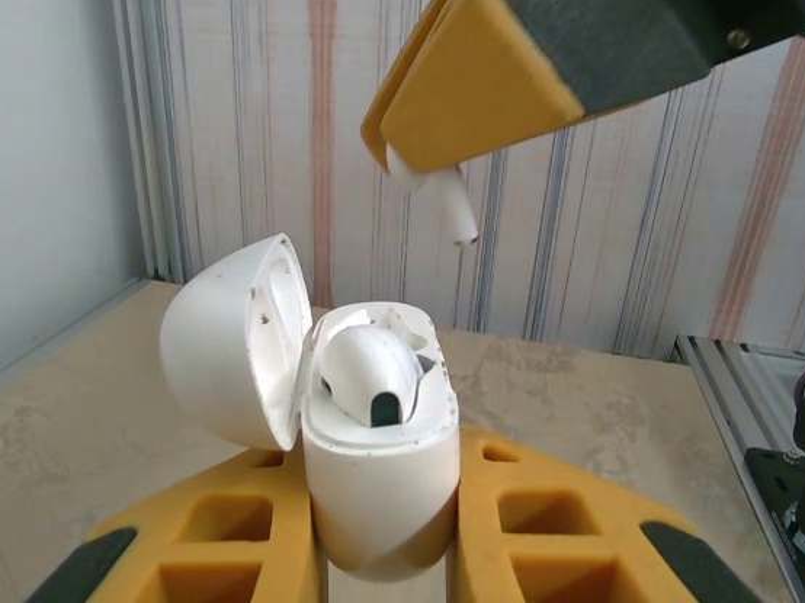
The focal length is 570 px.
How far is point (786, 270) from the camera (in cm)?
66.2
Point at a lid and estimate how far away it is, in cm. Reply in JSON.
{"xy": [236, 326], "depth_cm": 7.2}
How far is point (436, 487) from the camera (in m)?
0.070
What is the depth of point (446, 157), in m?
0.129
